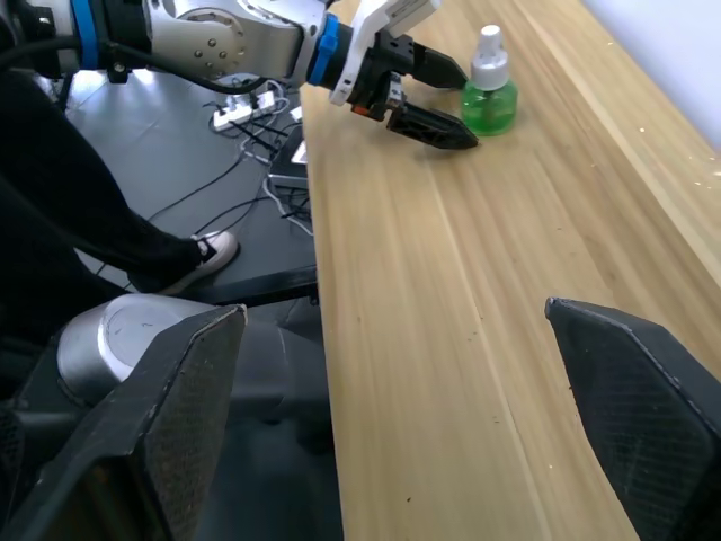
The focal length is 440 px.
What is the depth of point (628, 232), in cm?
27.4
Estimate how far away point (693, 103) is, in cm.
30.8
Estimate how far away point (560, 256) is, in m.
0.275
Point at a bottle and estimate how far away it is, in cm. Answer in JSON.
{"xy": [489, 98], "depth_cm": 32.6}
